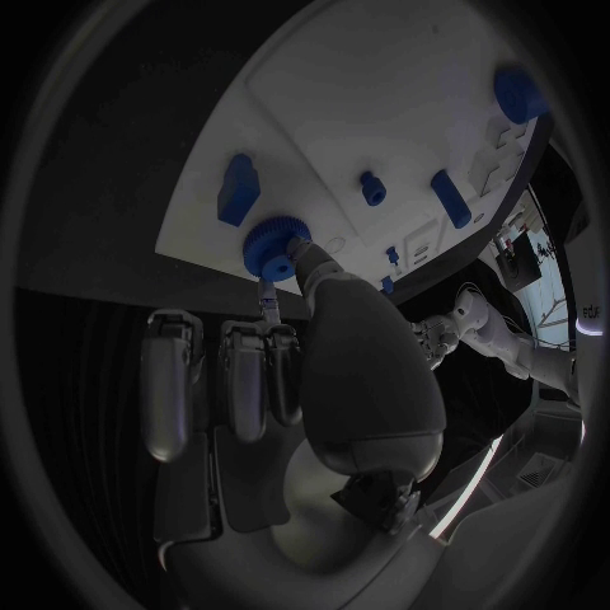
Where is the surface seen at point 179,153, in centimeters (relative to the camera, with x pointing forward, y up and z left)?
(6.3, 6.7, 6.7)

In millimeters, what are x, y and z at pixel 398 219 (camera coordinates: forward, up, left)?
(135, 65, -90)

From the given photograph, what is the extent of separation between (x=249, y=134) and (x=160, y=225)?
0.085 m

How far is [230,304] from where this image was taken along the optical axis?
22.5 centimetres

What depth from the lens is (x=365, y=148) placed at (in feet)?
0.242

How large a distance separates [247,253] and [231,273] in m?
0.047

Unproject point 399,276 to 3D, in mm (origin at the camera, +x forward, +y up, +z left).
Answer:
(339, 53, -217)

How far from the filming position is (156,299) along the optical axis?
0.155 metres

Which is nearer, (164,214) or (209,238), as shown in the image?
(164,214)

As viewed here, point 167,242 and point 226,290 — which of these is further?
point 226,290

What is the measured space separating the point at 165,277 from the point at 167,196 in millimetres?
83

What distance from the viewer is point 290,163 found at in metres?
0.086

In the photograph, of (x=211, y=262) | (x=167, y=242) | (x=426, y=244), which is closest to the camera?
(x=167, y=242)

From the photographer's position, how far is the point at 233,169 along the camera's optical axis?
2.75 inches

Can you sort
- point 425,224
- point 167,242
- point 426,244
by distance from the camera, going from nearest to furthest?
1. point 167,242
2. point 425,224
3. point 426,244

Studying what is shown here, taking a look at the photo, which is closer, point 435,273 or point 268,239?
point 268,239

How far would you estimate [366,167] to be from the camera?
8.5 centimetres

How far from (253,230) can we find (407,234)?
0.640 ft

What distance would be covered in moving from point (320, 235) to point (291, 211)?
44 mm

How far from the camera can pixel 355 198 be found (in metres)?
0.106

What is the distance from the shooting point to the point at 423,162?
0.277 feet

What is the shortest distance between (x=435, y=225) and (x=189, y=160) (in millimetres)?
265

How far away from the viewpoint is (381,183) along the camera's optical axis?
0.276 ft
